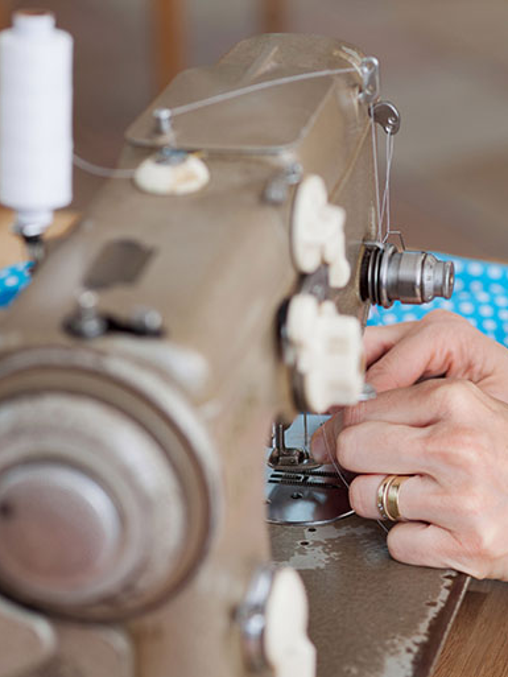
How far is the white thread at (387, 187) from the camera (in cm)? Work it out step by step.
Opposite edges: (389, 133), (387, 240)
Actual size ~ 5.1 cm
Size in the image = sqrt((389 - 387)**2 + (240 - 133)**2) = 107 px
Focal length ~ 3220 px
Distance = focal length * actual size / size in the image = 3220 * 5.1 / 107 = 153.5 cm
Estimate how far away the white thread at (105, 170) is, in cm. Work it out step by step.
Opposite edges: (72, 160), (132, 177)
Actual size ~ 2.6 cm
Size in the image = sqrt((132 - 72)**2 + (177 - 160)**2) = 62 px
Distance = focal length * actual size / size in the image = 3220 * 2.6 / 62 = 135.0 cm
